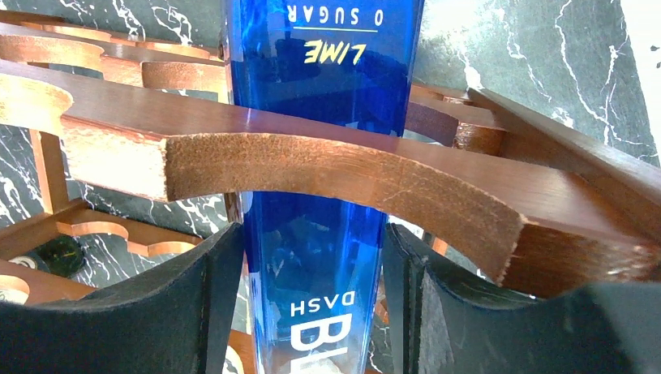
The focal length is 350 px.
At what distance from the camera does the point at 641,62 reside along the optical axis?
0.260m

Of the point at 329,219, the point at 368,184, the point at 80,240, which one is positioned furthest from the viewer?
the point at 80,240

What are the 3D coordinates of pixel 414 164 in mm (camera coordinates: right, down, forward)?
(18, -5, 76)

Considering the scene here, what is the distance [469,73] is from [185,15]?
0.261m

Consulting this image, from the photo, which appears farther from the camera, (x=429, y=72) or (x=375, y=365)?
(x=429, y=72)

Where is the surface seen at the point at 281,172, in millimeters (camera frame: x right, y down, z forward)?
(-11, -3, 80)

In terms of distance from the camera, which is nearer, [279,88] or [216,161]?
[216,161]

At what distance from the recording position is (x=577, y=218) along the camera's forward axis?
6.5 cm

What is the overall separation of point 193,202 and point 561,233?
1.276 feet

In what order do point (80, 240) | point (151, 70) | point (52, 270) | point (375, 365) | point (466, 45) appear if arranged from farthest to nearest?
point (80, 240)
point (52, 270)
point (466, 45)
point (151, 70)
point (375, 365)

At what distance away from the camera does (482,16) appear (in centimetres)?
27.2

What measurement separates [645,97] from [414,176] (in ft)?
0.993

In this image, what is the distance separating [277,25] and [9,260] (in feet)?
1.359

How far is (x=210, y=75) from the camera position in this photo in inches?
8.11

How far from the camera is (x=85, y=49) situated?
0.210m

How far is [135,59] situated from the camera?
0.194 meters

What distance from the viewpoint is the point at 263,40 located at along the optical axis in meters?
0.090

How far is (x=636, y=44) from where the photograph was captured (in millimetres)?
257

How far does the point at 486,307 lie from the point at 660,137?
1.149ft

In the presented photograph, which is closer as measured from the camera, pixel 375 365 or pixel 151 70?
pixel 375 365

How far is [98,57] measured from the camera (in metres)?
0.202

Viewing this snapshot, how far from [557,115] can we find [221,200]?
1.089ft

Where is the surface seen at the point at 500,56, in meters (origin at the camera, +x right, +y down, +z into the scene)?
(0.136, -0.104, 0.279)
